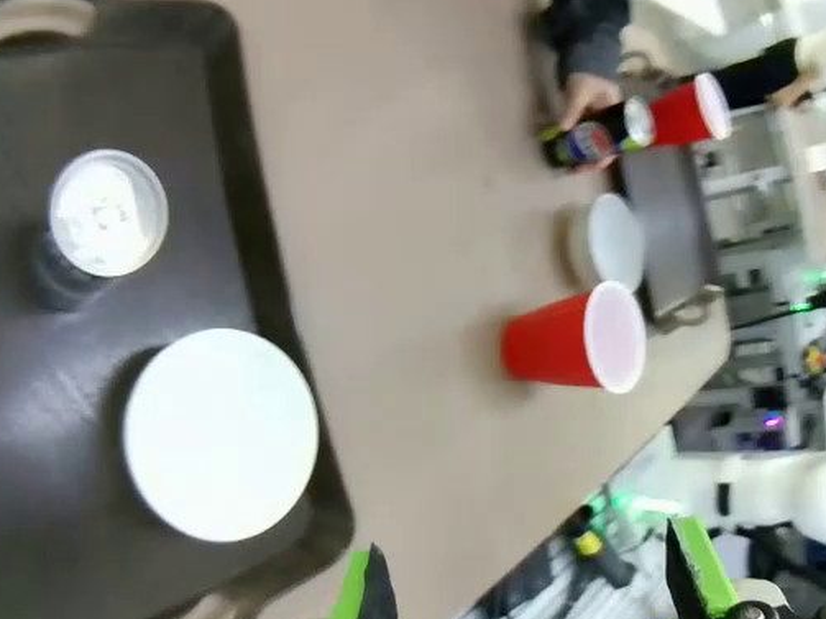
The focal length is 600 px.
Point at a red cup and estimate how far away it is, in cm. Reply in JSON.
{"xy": [587, 339], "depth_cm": 49.5}
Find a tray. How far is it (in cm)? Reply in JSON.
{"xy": [79, 562], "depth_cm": 27.3}
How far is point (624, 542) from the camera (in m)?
0.94
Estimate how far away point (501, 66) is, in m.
0.61
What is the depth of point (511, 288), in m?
0.60
